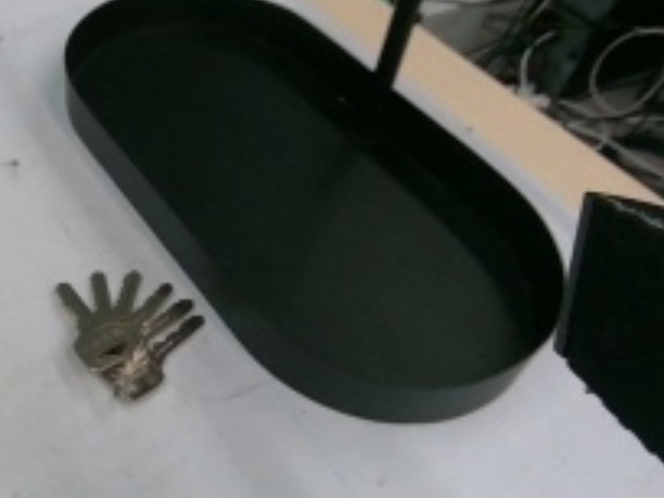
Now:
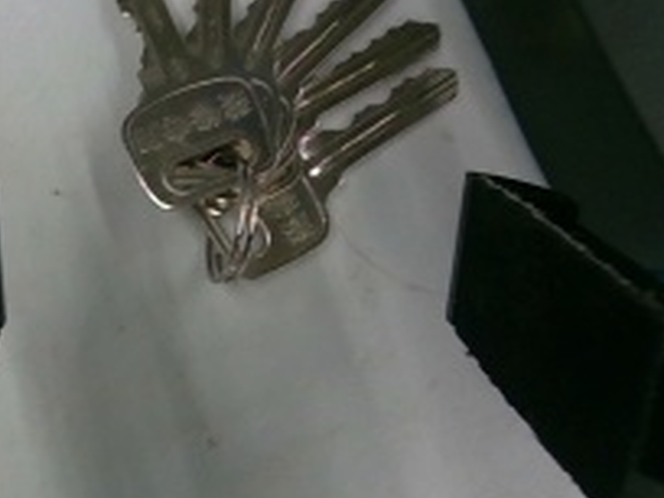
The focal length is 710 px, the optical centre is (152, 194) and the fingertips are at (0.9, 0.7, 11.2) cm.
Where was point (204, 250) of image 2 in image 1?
[113, 393]
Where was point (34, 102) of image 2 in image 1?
[29, 347]
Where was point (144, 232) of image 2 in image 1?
[84, 392]
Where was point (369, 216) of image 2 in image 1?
[180, 372]
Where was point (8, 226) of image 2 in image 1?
[23, 399]
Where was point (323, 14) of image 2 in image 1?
[147, 301]
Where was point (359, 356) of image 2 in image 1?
[188, 426]
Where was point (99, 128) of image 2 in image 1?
[59, 355]
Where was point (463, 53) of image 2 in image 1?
[206, 312]
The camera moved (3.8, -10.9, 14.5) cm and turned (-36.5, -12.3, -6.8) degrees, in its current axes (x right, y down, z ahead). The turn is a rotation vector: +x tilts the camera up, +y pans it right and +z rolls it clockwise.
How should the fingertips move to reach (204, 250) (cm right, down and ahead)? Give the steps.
In image 1: (113, 393)
Lens distortion: small
With the camera's turn undone = (113, 393) rotated by (36.5, 12.3, 6.8) degrees = (277, -74)
Parallax in y = -74 - 250 = -324 px
Pixels from centre = -74 - 194 = -268 px
Depth = (focal length · move down - pixels from centre · move ahead) / parallax = (710 · (-10.9) - (-268) · 14.5) / (-324) = (-7739 - (-3886)) / (-324) = -3853 / (-324) = 11.9 cm
Right of the camera = (x - centre x) · depth / focal length = (204 - 152) · 11.9 / 710 = 0.9 cm
Down from the camera = (y - centre y) · depth / focal length = (250 - 194) · 11.9 / 710 = 0.9 cm
Offset = (right, down, depth) - fingertips = (0.9, 0.9, 11.9) - (0.9, 0.7, 11.2) = (0.0, 0.2, 0.7) cm
Is that point where the fingertips would close? maybe
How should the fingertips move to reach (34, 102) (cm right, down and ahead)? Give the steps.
In image 1: (29, 347)
Lens distortion: small
With the camera's turn undone = (29, 347) rotated by (36.5, 12.3, 6.8) degrees = (195, -134)
Parallax in y = -134 - 102 = -236 px
Pixels from centre = -134 - 194 = -328 px
Depth = (focal length · move down - pixels from centre · move ahead) / parallax = (710 · (-10.9) - (-328) · 14.5) / (-236) = (-7739 - (-4756)) / (-236) = -2983 / (-236) = 12.6 cm
Right of the camera = (x - centre x) · depth / focal length = (34 - 152) · 12.6 / 710 = -2.1 cm
Down from the camera = (y - centre y) · depth / focal length = (102 - 194) · 12.6 / 710 = -1.6 cm
Offset = (right, down, depth) - fingertips = (-2.1, -1.6, 12.6) - (0.9, 0.7, 11.2) = (-3.0, -2.3, 1.4) cm
Is that point where the fingertips would close? no
